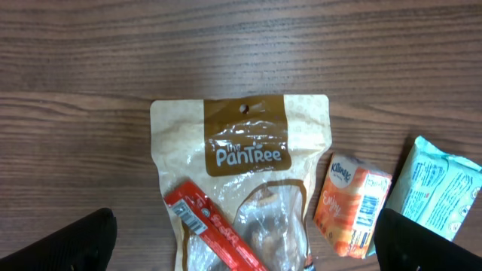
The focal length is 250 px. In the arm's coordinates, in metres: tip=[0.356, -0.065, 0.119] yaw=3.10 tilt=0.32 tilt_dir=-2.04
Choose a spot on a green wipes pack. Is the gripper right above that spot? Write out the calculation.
Green wipes pack: at (432, 196)
Spot straight below the gripper: (223, 156)
Gap right in the picture ≈ 0.199 m
Gap up in the picture ≈ -0.044 m
Picture right, in the arm's axes = (cos(yaw), sin(yaw)) = (cos(3.10), sin(3.10)) = (-0.999, 0.042)
Picture up, in the arm's axes = (-sin(yaw), cos(yaw)) = (-0.042, -0.999)
Move = gap right × picture right + gap up × picture up = 0.199 × (-0.999, 0.042) + (-0.044) × (-0.042, -0.999) = (-0.197, 0.052) m
New position = tip + move = (0.356, -0.065) + (-0.197, 0.052) = (0.159, -0.013) m
Length of the move = √((-0.197)² + 0.052²) = 0.204 m
Lined up (within 0.02 m)? 0.204 ≥ 0.02, so no
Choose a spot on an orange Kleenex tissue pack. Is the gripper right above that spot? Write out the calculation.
Orange Kleenex tissue pack: at (357, 184)
Spot straight below the gripper: (223, 156)
Gap right in the picture ≈ 0.103 m
Gap up in the picture ≈ -0.018 m
Picture right, in the arm's axes = (cos(yaw), sin(yaw)) = (cos(3.10), sin(3.10)) = (-0.999, 0.042)
Picture up, in the arm's axes = (-sin(yaw), cos(yaw)) = (-0.042, -0.999)
Move = gap right × picture right + gap up × picture up = 0.103 × (-0.999, 0.042) + (-0.018) × (-0.042, -0.999) = (-0.102, 0.022) m
New position = tip + move = (0.356, -0.065) + (-0.102, 0.022) = (0.254, -0.043) m
Length of the move = √((-0.102)² + 0.022²) = 0.104 m
Lined up (within 0.02 m)? 0.104 ≥ 0.02, so no
